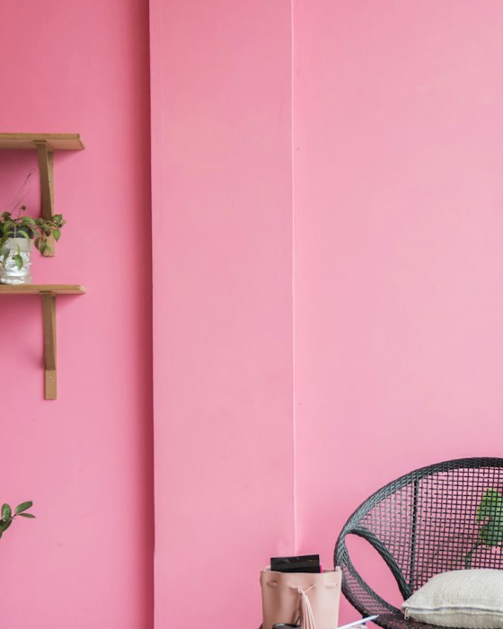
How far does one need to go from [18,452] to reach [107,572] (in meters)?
0.50

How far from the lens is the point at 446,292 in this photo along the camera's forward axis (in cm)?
367

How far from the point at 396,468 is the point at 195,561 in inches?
29.2

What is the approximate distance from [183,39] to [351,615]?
1985 millimetres

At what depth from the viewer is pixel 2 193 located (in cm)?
366

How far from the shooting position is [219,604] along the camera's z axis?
140 inches

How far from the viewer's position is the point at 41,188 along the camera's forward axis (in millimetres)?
3593

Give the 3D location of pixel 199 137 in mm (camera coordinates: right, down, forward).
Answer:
(-169, -579, 3592)

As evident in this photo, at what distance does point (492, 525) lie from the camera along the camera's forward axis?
3.43 metres

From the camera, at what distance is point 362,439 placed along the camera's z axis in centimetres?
368

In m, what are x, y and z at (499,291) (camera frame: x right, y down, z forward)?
(0.85, -0.08, 3.68)

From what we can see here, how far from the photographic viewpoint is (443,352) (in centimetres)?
368

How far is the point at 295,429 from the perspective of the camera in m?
3.68

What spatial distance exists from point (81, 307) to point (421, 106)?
133 cm

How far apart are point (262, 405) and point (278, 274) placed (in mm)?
435

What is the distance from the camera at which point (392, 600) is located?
360 centimetres

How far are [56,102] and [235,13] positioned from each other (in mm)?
665

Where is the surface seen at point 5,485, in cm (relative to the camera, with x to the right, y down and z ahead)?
(-81, 57, 363)
